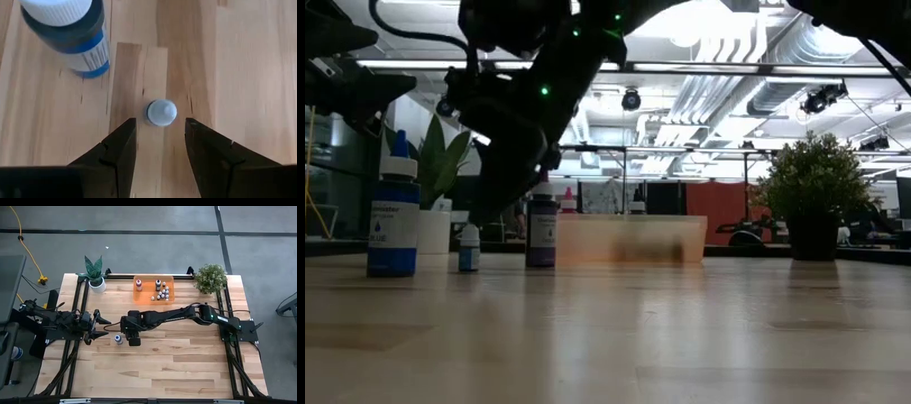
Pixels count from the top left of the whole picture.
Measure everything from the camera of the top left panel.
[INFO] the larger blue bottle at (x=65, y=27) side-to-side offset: 1.7 inches left
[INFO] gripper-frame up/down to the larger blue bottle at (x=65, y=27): 2.1 inches up
